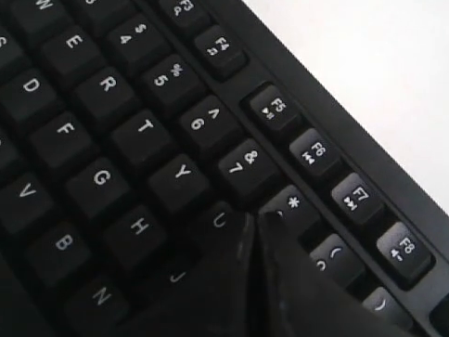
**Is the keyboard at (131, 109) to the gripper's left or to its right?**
left

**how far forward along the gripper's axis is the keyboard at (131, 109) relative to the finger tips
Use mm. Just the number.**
40

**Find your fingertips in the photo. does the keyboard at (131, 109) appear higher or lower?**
higher

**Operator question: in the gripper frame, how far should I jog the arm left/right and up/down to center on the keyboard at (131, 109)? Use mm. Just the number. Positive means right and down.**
(-39, -32)

